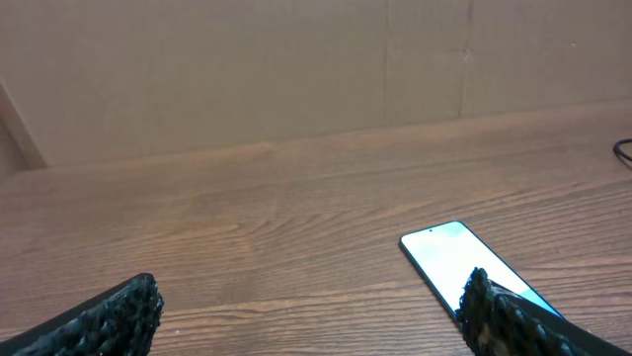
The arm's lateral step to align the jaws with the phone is 12.7 centimetres to the right.
